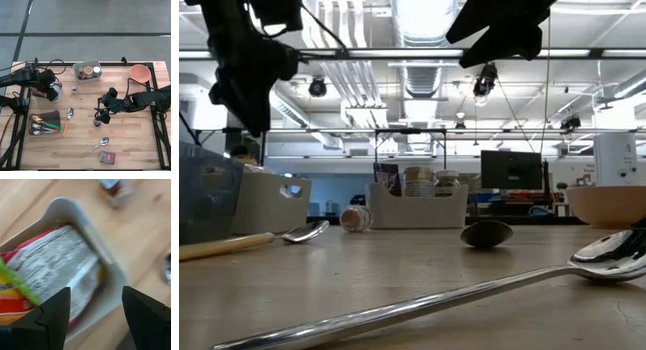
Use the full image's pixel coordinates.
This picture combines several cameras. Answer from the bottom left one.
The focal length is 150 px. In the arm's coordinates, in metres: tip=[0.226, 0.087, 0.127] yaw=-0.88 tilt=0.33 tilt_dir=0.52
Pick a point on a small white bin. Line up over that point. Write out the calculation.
Small white bin: pixel (112, 269)
Spot straight below the gripper: (88, 281)
Error right in the picture: about 0.031 m
Error up in the picture: about 0.013 m
Picture right, in the arm's axes = (cos(yaw), sin(yaw)) = (cos(-0.88), sin(-0.88)) = (0.637, -0.771)
Picture up, in the arm's axes = (-sin(yaw), cos(yaw)) = (0.771, 0.637)
Move = error right * picture right + error up * picture up = 0.031 * (0.637, -0.771) + 0.013 * (0.771, 0.637) = (0.030, -0.016) m
New position = tip + move = (0.226, 0.087) + (0.030, -0.016) = (0.256, 0.071) m
Length of the move = sqrt(0.030^2 + (-0.016)^2) = 0.034 m
Lined up before the move (within 0.02 m)? 0.034 >= 0.02, so no
